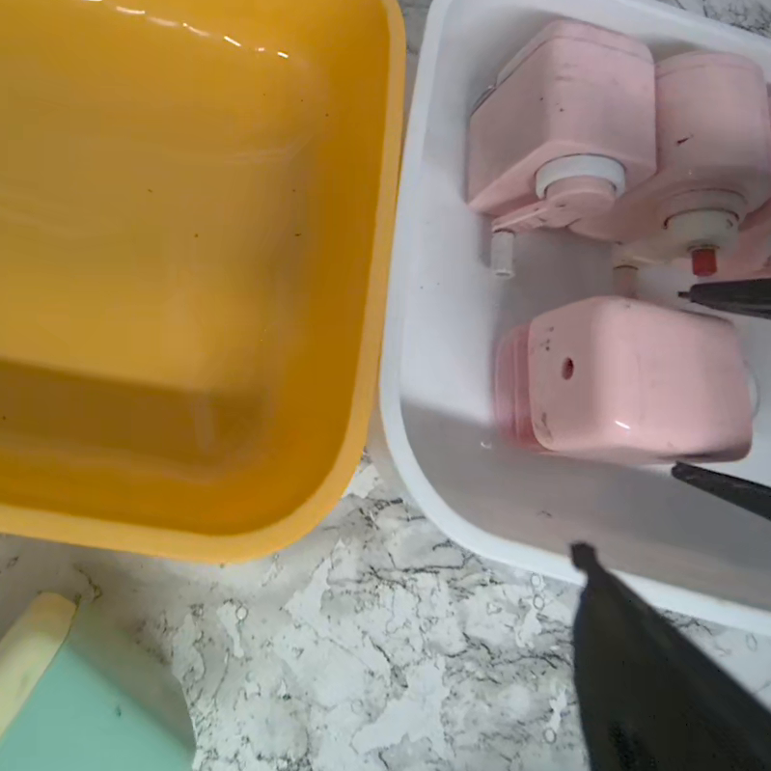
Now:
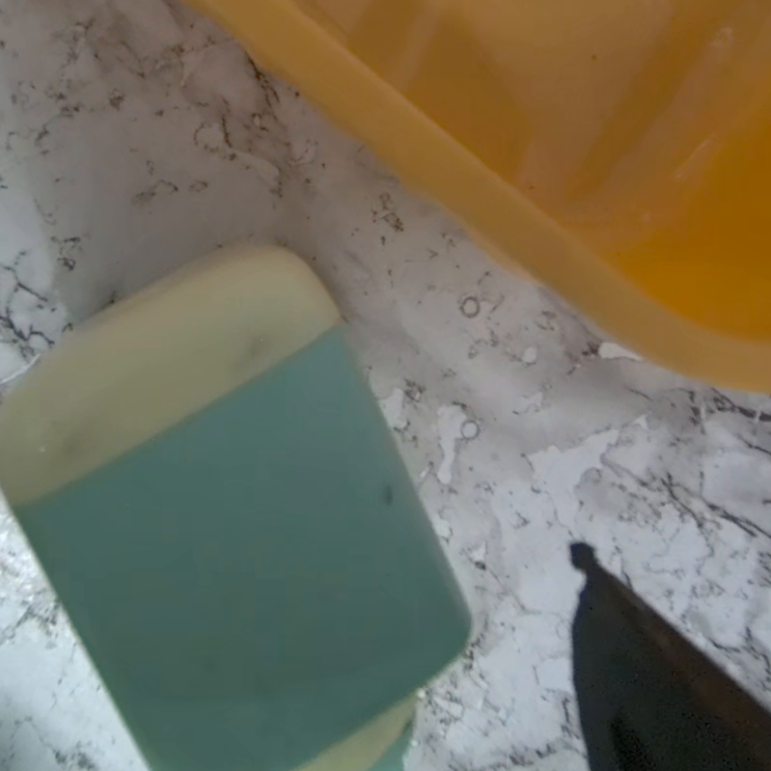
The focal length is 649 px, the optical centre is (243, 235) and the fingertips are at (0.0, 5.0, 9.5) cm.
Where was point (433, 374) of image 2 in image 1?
[204, 592]
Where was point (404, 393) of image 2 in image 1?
[192, 614]
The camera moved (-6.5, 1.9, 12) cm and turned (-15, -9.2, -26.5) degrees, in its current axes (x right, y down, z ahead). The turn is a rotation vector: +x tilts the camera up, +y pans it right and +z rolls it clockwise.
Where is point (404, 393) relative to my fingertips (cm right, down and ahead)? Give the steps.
Match in image 1: (192, 614)
Lens distortion: small
Corrected for the turn = (192, 614) rotated by (15, 9.2, 26.5) degrees = (184, 382)
Parallax in x = 184 − 404 = -220 px
Pixels from centre = 184 − 243 = -59 px
Depth = (focal length × move right − pixels from centre × move ahead) ÷ parallax = (649 × (-6.5) − (-59) × 12) ÷ (-220) = (-4218.5 − (-708)) ÷ (-220) = -3510.5 ÷ (-220) = 16.0 cm
Right of the camera ≈ 4.0 cm
Down from the camera ≈ 3.6 cm
Offset = (right, down, depth) − fingertips = (4.0, 3.6, 16.0) − (0.0, 5.0, 9.5) = (4.0, -1.4, 6.5) cm
If I closed now, would that point be between the fingertips? no
